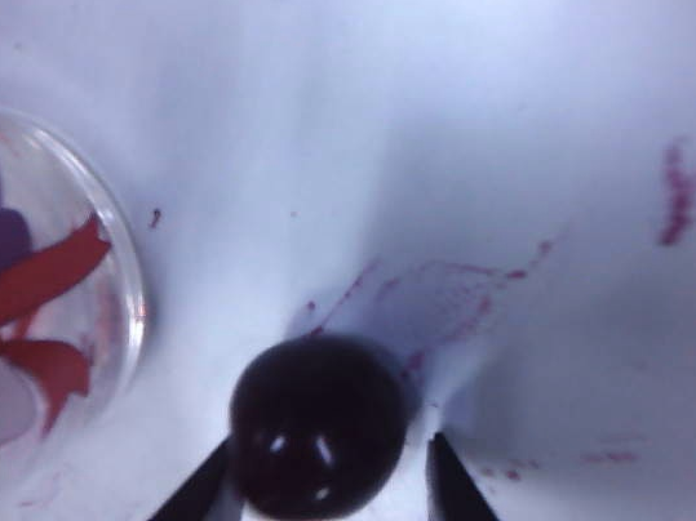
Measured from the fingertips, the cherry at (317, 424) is 0.3 inches away.
